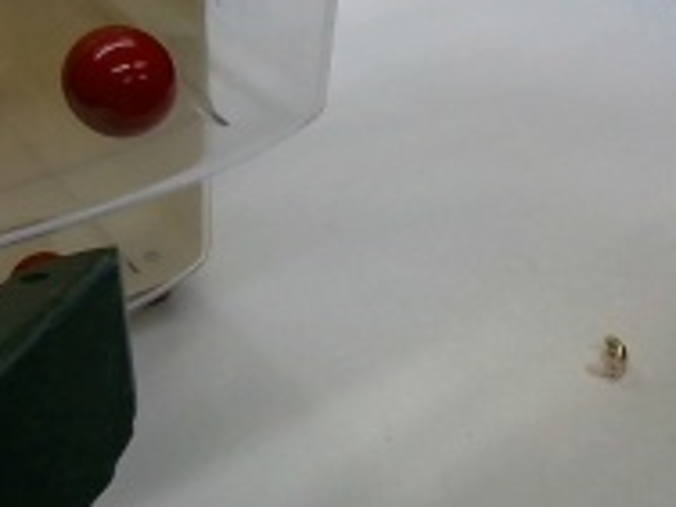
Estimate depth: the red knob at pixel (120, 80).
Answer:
~12.0 centimetres.
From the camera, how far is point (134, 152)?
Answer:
~14.5 centimetres.
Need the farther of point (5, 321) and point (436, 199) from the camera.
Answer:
Point (436, 199).
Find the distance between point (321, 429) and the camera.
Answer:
~24.7 centimetres.
